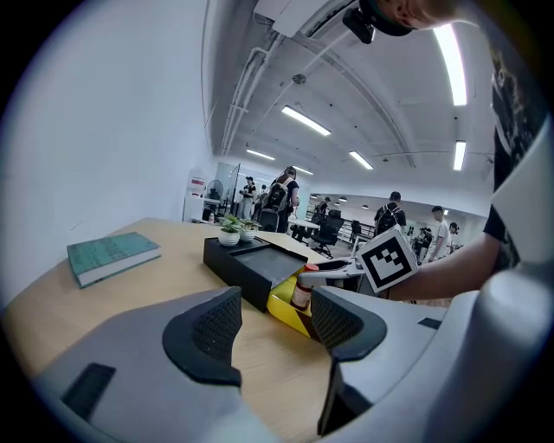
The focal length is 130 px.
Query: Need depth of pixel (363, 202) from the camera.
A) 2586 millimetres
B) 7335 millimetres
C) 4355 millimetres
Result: C
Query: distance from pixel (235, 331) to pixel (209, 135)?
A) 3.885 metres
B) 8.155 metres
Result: A
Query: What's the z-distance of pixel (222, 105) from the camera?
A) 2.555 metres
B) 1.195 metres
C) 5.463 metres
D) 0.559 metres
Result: A
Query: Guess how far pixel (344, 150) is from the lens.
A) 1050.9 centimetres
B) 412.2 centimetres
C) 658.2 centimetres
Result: B
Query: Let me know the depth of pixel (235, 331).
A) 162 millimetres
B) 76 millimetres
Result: B
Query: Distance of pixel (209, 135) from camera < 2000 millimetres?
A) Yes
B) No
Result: B
